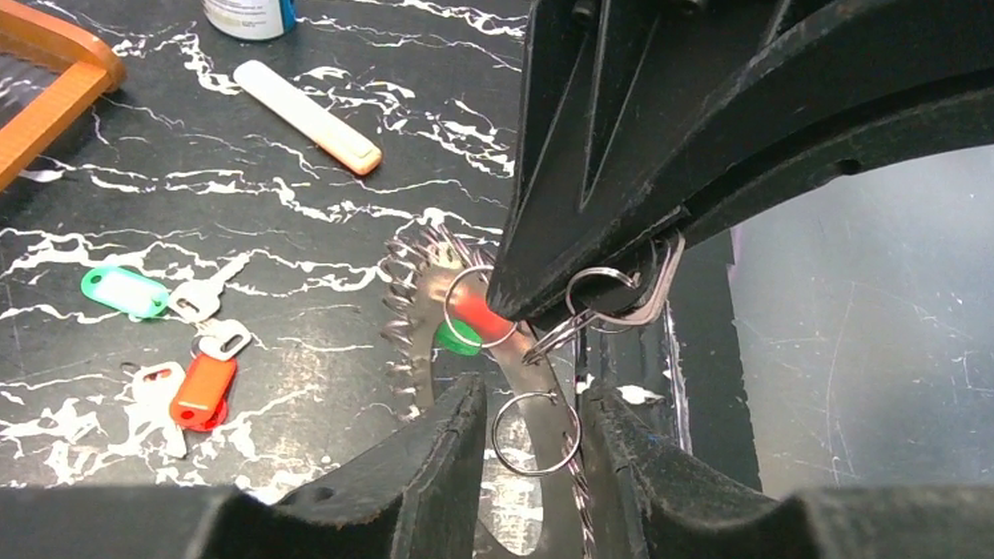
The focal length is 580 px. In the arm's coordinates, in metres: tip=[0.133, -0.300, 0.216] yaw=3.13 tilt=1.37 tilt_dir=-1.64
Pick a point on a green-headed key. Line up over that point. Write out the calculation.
Green-headed key: pixel (123, 288)
Spot straight below the gripper: (440, 510)
Error right in the picture ≈ -0.189 m
Error up in the picture ≈ 0.111 m
Picture right, in the arm's axes = (cos(yaw), sin(yaw)) = (cos(3.13), sin(3.13)) = (-1.000, 0.012)
Picture up, in the arm's axes = (-sin(yaw), cos(yaw)) = (-0.012, -1.000)
Move = error right × picture right + error up × picture up = -0.189 × (-1.000, 0.012) + 0.111 × (-0.012, -1.000) = (0.188, -0.113) m
New position = tip + move = (0.133, -0.300) + (0.188, -0.113) = (0.321, -0.413) m
Distance to move = √(0.188² + (-0.113)²) = 0.219 m
Already lined up (within 0.02 m)? 0.219 ≥ 0.02, so no
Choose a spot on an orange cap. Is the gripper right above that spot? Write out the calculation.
Orange cap: pixel (312, 117)
Spot straight below the gripper: (440, 510)
Error right in the picture ≈ -0.111 m
Error up in the picture ≈ 0.253 m
Picture right, in the arm's axes = (cos(yaw), sin(yaw)) = (cos(3.13), sin(3.13)) = (-1.000, 0.012)
Picture up, in the arm's axes = (-sin(yaw), cos(yaw)) = (-0.012, -1.000)
Move = error right × picture right + error up × picture up = -0.111 × (-1.000, 0.012) + 0.253 × (-0.012, -1.000) = (0.108, -0.254) m
New position = tip + move = (0.133, -0.300) + (0.108, -0.254) = (0.241, -0.554) m
Distance to move = √(0.108² + (-0.254)²) = 0.276 m
Lined up (within 0.02 m)? 0.276 ≥ 0.02, so no
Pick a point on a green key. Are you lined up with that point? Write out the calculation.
Green key: pixel (453, 342)
Spot straight below the gripper: (440, 510)
Error right in the picture ≈ 0.000 m
Error up in the picture ≈ 0.102 m
Picture right, in the arm's axes = (cos(yaw), sin(yaw)) = (cos(3.13), sin(3.13)) = (-1.000, 0.012)
Picture up, in the arm's axes = (-sin(yaw), cos(yaw)) = (-0.012, -1.000)
Move = error right × picture right + error up × picture up = 0.000 × (-1.000, 0.012) + 0.102 × (-0.012, -1.000) = (-0.001, -0.102) m
New position = tip + move = (0.133, -0.300) + (-0.001, -0.102) = (0.132, -0.402) m
Distance to move = √((-0.001)² + (-0.102)²) = 0.102 m
Lined up (within 0.02 m)? 0.102 ≥ 0.02, so no
